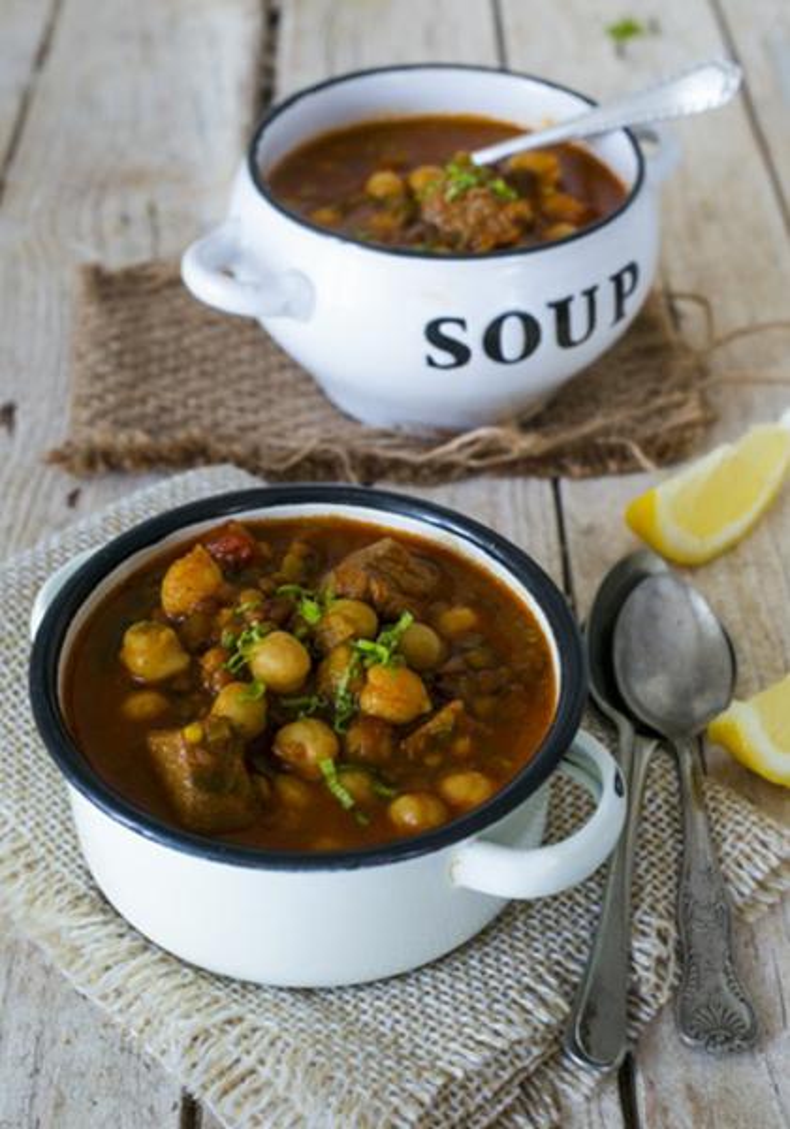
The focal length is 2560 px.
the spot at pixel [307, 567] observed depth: 613 mm
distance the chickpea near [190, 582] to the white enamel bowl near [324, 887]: 90 mm
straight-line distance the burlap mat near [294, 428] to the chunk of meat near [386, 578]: 186 mm
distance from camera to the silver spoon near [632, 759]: 626 mm
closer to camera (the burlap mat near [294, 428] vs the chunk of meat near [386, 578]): the chunk of meat
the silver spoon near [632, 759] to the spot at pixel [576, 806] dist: 19 mm
